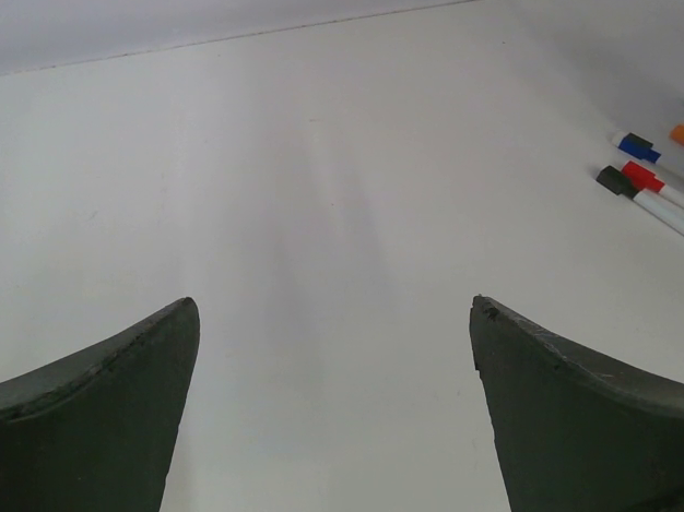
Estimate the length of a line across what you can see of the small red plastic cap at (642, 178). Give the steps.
True size ≈ 3.2 cm
Endpoints: (626, 164), (656, 191)
Size in the image = √((656 − 626)² + (191 − 164)²) = 40 px
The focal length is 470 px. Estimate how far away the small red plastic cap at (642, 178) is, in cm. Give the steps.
Depth = focal length × true size / size in the image = 470 × 3.2 / 40 = 37.6 cm
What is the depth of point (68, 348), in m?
0.33
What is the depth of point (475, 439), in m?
0.28
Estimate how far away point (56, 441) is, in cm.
7.5
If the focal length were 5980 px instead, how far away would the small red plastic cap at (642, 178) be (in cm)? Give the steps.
Depth = focal length × true size / size in the image = 5980 × 3.2 / 40 = 478.4 cm
